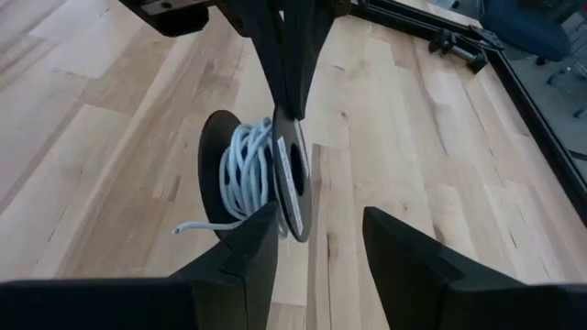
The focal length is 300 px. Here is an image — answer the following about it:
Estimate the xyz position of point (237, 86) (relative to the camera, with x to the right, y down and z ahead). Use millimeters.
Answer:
(-67, -92, 341)

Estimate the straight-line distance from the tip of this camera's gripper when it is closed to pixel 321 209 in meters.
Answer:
0.17

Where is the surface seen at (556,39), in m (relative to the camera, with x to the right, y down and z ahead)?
(1.413, -0.685, 1.595)

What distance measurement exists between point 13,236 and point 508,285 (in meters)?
0.27

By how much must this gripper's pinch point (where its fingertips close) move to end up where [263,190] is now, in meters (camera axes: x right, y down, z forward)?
(-0.023, -0.009, 0.013)

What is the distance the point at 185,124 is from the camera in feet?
0.95

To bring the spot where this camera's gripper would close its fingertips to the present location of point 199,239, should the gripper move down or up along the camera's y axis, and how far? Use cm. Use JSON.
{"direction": "down", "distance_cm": 3.8}

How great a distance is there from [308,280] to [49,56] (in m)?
0.33

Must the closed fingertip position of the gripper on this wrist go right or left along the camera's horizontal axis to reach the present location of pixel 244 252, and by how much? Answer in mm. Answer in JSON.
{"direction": "left", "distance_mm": 22}

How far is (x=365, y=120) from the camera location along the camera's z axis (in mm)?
369

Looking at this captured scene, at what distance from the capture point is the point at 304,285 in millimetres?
232

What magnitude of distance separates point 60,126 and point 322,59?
1.038ft

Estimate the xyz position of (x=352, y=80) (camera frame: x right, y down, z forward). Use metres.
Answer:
(0.080, -0.120, 0.411)

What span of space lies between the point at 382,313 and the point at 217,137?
0.20m

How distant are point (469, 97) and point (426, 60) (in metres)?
0.10

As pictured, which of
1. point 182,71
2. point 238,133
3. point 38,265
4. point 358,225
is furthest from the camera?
point 182,71

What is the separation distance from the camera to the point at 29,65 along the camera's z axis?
0.921ft

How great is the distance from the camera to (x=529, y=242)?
0.33 metres

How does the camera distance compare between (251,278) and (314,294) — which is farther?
(314,294)

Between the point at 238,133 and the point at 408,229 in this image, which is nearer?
the point at 408,229

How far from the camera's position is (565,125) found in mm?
2165

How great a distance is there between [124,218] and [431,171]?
1.037 feet

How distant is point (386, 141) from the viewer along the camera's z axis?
0.36 meters

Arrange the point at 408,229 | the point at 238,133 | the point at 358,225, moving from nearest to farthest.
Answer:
the point at 408,229 → the point at 238,133 → the point at 358,225

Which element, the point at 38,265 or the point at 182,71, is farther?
the point at 182,71

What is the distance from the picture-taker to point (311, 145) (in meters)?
0.32

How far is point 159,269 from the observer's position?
0.690ft
